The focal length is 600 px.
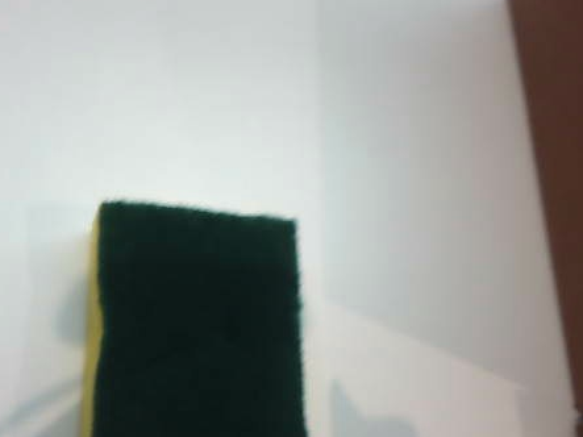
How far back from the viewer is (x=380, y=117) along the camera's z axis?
0.29 m

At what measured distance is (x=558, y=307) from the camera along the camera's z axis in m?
0.29

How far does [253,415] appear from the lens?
18.5 centimetres

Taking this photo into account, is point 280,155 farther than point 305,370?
Yes

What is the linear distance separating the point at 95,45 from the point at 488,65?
21.1 centimetres

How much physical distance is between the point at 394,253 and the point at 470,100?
10.7 cm

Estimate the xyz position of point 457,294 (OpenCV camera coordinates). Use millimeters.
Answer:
(75, 34, 272)

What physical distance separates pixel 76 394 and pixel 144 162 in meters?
0.09

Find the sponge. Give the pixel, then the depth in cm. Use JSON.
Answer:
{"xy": [199, 379], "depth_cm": 18.2}

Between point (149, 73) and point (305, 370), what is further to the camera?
point (149, 73)

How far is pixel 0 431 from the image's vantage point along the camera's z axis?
179mm

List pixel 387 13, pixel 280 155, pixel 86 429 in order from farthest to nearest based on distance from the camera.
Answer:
pixel 387 13, pixel 280 155, pixel 86 429

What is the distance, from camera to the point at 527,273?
0.29 m

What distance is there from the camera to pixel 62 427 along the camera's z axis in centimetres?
18.6

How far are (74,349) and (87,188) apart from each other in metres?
0.06

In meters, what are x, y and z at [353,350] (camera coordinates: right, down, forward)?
(0.025, 0.054, 0.240)

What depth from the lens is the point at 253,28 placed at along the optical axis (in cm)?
28.1

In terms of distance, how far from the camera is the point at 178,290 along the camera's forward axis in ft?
0.62
